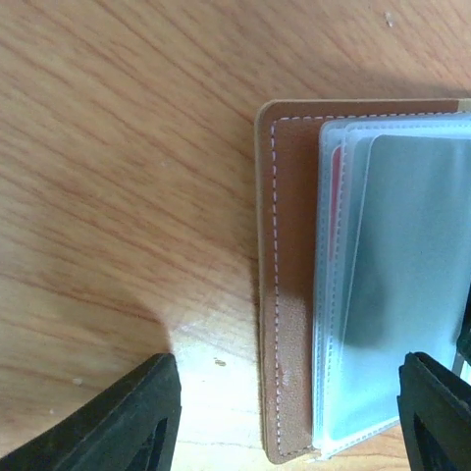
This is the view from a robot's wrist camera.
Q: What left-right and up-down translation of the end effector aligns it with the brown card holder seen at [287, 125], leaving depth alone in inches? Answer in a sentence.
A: Move 0.0 in left and 2.3 in up to align with the brown card holder.
